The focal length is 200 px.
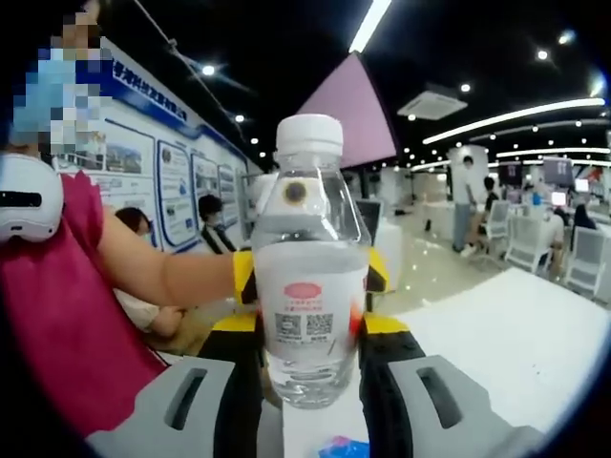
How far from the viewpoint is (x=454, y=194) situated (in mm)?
2920

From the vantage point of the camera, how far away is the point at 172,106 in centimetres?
160.3

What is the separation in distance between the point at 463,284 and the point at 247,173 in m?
4.935

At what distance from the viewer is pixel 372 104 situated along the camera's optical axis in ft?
1.541

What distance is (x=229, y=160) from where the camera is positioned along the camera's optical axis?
3867 millimetres

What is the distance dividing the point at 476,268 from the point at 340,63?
3198mm

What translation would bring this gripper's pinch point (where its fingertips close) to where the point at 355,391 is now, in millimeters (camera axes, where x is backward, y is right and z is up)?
(-201, 91, -314)

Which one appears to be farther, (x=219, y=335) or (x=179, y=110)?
(x=179, y=110)

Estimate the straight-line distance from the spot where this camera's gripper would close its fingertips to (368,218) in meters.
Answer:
0.623

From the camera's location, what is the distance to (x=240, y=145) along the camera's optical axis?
4376 mm

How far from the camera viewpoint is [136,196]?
118.6cm

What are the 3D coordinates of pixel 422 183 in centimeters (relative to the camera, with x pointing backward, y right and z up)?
(-463.2, 294.2, 109.2)

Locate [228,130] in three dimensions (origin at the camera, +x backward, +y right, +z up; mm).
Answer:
(-3538, -1631, 1923)

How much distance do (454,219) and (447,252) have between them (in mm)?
632

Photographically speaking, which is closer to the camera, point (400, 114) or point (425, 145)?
point (400, 114)

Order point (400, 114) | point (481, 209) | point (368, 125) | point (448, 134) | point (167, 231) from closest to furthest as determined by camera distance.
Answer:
point (368, 125) → point (167, 231) → point (481, 209) → point (400, 114) → point (448, 134)

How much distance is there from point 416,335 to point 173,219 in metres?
2.205

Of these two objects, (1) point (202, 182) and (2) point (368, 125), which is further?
(1) point (202, 182)

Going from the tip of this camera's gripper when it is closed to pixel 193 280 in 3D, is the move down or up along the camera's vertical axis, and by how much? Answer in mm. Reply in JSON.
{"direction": "down", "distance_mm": 29}

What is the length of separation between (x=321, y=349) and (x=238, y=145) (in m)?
4.929

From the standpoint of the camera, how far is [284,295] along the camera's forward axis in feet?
0.234

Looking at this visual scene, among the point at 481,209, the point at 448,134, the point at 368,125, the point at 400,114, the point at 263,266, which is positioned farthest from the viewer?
the point at 448,134

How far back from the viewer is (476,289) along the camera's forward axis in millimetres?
605

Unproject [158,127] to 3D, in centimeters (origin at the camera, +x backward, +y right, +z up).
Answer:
(-142.2, -149.6, 97.6)

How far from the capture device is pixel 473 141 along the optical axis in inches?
141.85

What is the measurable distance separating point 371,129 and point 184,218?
2.221m

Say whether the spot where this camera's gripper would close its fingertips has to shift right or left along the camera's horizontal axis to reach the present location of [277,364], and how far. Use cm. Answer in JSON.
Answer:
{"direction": "left", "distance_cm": 2.6}
